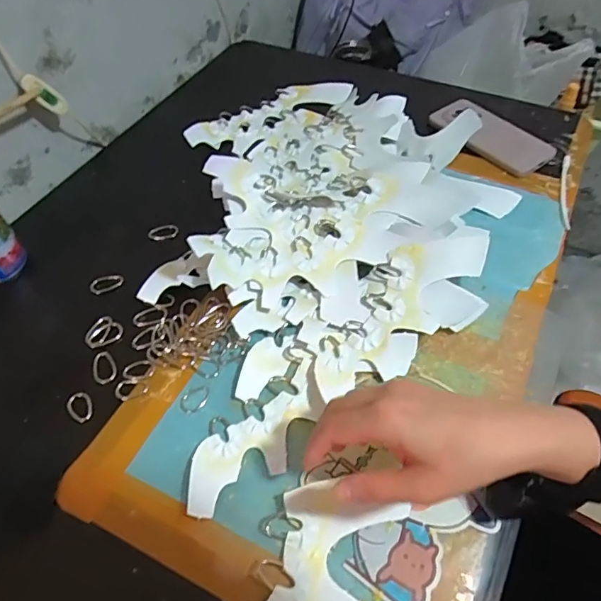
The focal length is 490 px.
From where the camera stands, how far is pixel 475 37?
72.6 centimetres

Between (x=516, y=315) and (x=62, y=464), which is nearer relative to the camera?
(x=62, y=464)

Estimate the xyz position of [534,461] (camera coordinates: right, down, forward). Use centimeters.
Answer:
(14.2, 9.7, 30.1)

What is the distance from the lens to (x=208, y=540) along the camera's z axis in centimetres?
37.5

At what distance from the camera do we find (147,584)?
1.181 ft

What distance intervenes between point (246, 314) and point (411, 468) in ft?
0.779

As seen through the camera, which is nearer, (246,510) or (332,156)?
(246,510)

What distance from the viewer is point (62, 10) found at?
55.9 cm

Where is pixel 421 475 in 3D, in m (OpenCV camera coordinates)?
(0.072, 0.104, 0.295)

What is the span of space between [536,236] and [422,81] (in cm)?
35.7

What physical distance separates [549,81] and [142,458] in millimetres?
809

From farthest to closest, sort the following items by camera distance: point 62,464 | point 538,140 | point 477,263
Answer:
1. point 538,140
2. point 477,263
3. point 62,464

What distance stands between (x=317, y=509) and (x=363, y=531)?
3.8 cm

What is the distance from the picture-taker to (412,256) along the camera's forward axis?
49.2cm

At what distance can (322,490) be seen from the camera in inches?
14.96

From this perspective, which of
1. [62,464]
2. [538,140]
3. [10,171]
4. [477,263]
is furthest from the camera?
[538,140]

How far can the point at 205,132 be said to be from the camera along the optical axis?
2.165ft

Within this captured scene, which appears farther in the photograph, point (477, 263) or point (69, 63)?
point (69, 63)

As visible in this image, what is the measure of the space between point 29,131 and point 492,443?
0.598m

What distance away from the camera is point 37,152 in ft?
1.968

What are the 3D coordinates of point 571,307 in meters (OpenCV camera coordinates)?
(0.568, 0.014, 1.033)

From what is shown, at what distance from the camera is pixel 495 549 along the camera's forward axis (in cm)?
36.3

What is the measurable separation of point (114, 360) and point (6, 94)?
0.322m
